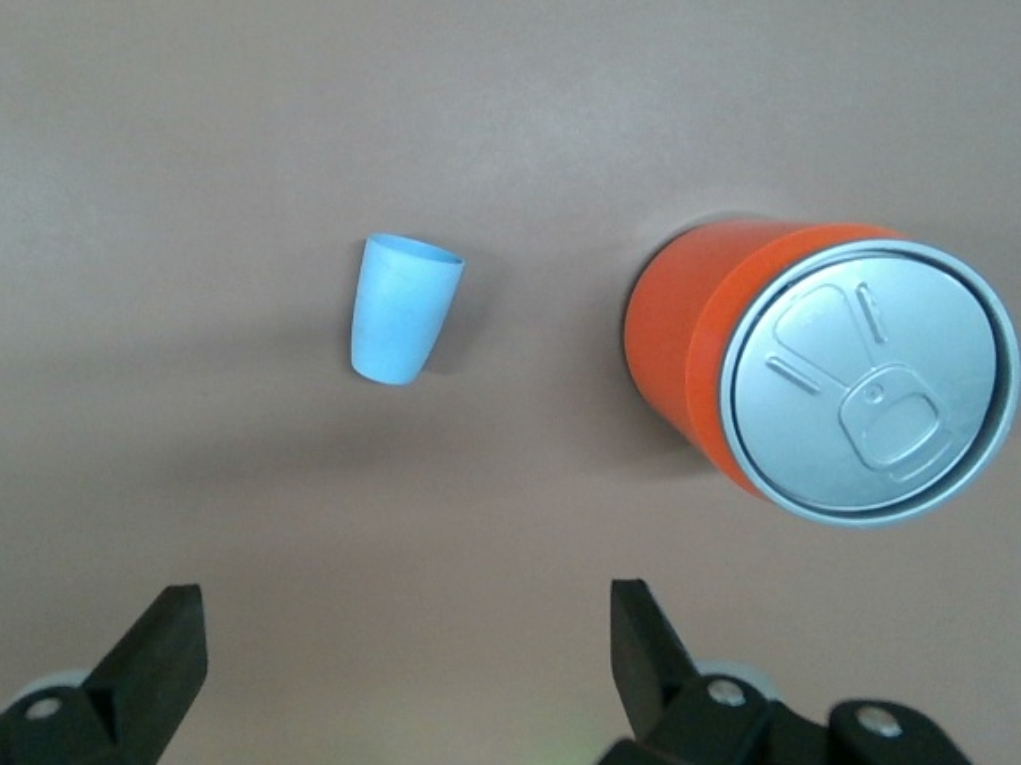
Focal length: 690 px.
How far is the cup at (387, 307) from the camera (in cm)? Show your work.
Physical span ≈ 7.0 cm
Opposite edges: (355, 297), (442, 325)
Apparent span = √((442 - 355)² + (325 - 297)²) = 91 px
Depth = focal length · physical span / apparent span = 690 · 7.0 / 91 = 53.1 cm
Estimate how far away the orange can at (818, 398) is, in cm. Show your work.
Physical span ≈ 16.7 cm
Opposite edges: (812, 517), (827, 225)
Apparent span = √((827 - 812)² + (517 - 225)²) = 292 px
Depth = focal length · physical span / apparent span = 690 · 16.7 / 292 = 39.5 cm
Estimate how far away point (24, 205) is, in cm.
57.0
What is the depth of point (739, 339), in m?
0.377
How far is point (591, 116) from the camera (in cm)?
54.6
